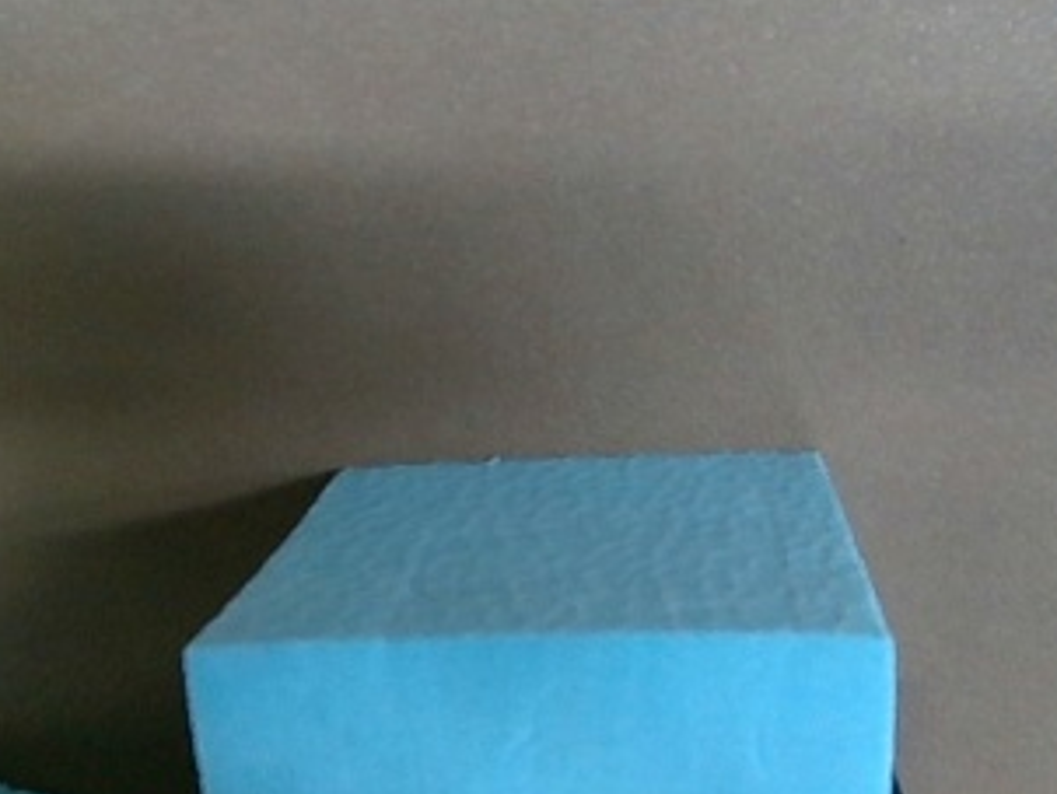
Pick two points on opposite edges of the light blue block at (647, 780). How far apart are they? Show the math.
Actual size: about 5.5 cm
Opposite edges: (204, 780), (890, 780)
Apparent size = 890 - 204 = 686 px
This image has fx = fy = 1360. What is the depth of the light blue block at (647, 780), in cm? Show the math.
Distance from the camera = focal length * actual size / apparent size = 1360 * 5.5 / 686 = 10.9 cm
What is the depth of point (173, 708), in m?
0.170
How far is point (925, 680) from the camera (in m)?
0.173
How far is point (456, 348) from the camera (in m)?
0.164
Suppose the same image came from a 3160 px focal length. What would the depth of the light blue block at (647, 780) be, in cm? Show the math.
Distance from the camera = focal length * actual size / apparent size = 3160 * 5.5 / 686 = 25.3 cm
